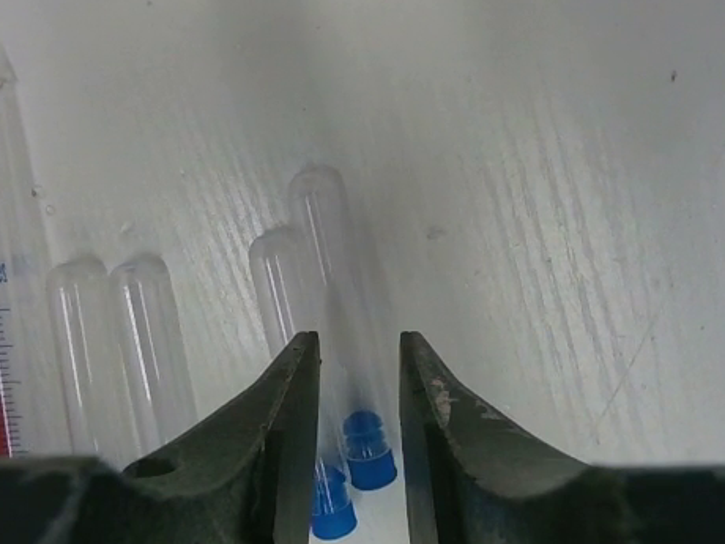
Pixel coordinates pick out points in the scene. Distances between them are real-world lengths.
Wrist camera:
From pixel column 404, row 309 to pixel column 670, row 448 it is 8 cm.
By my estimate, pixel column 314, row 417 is 14 cm from the camera.
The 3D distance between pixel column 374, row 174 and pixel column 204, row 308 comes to 6 cm.
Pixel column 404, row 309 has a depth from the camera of 16 cm.
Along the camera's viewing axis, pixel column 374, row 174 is 16 cm out.
